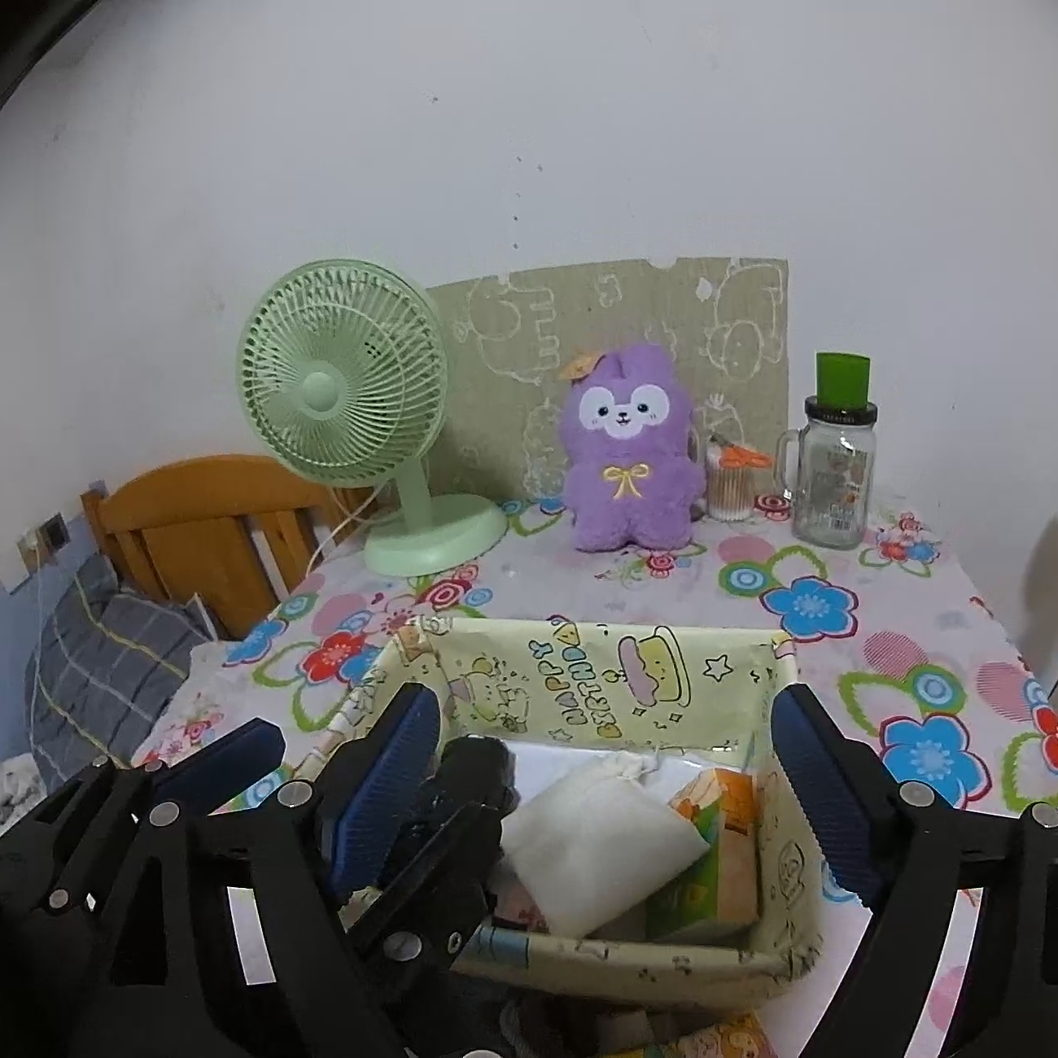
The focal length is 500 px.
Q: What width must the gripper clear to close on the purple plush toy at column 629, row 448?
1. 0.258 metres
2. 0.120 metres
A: 2.
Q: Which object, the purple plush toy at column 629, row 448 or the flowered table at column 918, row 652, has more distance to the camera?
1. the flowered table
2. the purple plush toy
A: 2.
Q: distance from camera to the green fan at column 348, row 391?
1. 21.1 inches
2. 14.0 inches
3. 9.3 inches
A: 2.
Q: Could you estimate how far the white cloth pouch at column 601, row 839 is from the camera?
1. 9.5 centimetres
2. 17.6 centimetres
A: 2.
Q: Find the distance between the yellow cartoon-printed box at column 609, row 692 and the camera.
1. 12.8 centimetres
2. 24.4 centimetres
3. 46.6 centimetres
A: 2.
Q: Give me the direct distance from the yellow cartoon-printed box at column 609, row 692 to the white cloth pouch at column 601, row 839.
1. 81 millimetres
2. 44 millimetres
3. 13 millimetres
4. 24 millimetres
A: 1.
